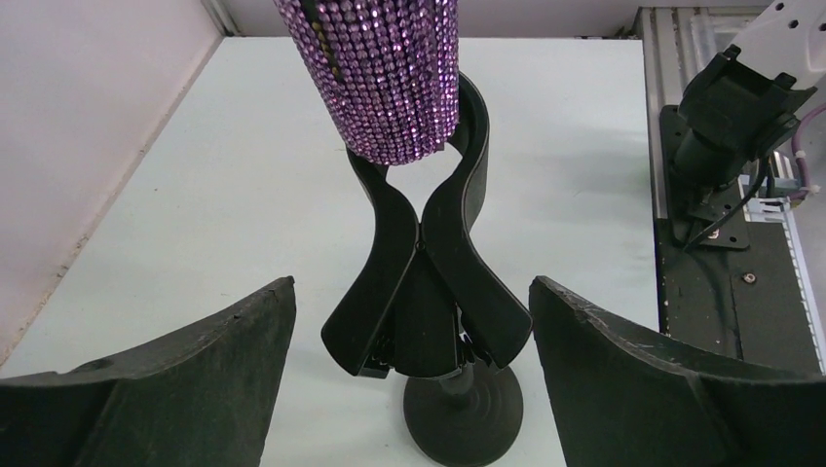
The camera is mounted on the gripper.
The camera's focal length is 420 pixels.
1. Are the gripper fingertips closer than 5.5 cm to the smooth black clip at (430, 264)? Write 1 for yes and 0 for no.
1
